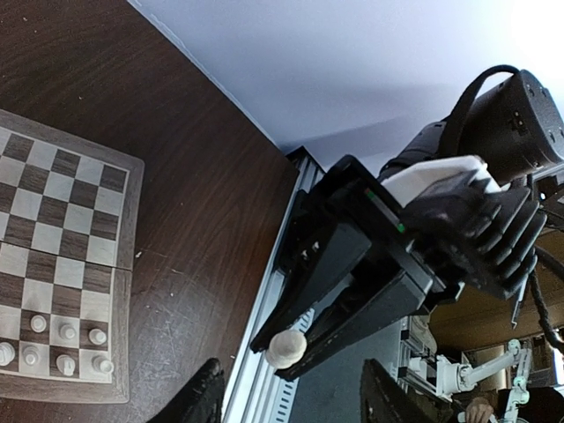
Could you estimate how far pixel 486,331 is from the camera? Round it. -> Depth: 2.12m.
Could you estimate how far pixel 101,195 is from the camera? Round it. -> Depth: 0.29m.
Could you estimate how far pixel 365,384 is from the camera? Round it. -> Depth: 0.09m.
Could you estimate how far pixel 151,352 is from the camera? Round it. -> Depth: 0.29m.
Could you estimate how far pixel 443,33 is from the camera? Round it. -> Depth: 0.41m.
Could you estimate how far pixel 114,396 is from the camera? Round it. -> Depth: 0.22m.
